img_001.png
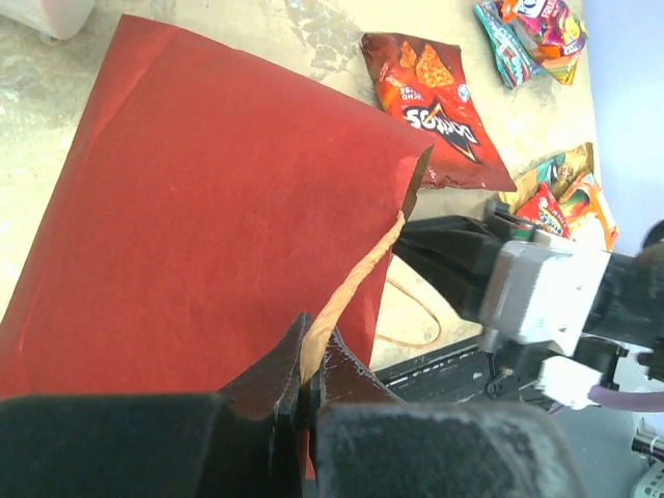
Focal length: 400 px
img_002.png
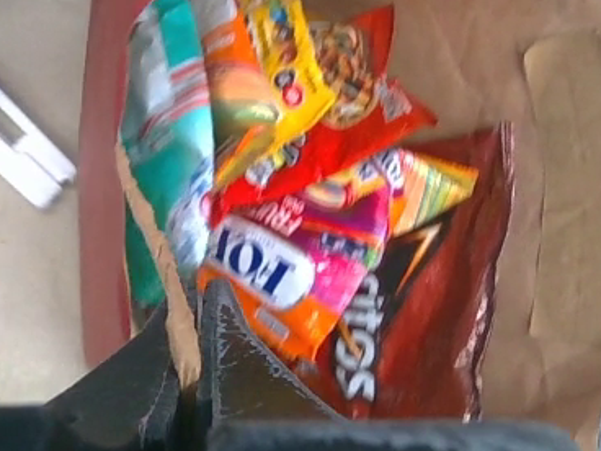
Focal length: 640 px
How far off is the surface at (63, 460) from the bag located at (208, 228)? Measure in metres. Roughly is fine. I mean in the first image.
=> The straight-line distance between the bag located at (208, 228) and the surface at (63, 460) is 0.24 m.
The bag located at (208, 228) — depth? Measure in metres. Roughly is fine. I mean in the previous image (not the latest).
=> The z-distance from the camera to the bag located at (208, 228) is 0.26 m.
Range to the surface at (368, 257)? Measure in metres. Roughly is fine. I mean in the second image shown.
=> The image puts the surface at (368, 257) at a depth of 0.34 m.
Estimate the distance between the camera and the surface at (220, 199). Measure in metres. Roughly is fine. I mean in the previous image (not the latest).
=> The surface at (220, 199) has a depth from the camera of 0.26 m.
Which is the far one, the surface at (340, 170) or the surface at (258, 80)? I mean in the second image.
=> Of the surface at (340, 170) and the surface at (258, 80), the camera is farther from the surface at (340, 170).
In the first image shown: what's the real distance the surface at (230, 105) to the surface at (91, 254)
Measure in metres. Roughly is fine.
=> Measured in 3D, the distance from the surface at (230, 105) to the surface at (91, 254) is 0.14 m.
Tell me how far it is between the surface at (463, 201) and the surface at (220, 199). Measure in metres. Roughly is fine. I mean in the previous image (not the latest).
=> The real-world distance between the surface at (463, 201) and the surface at (220, 199) is approximately 0.42 m.
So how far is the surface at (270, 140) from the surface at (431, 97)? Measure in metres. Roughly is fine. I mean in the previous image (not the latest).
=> The straight-line distance between the surface at (270, 140) and the surface at (431, 97) is 0.32 m.
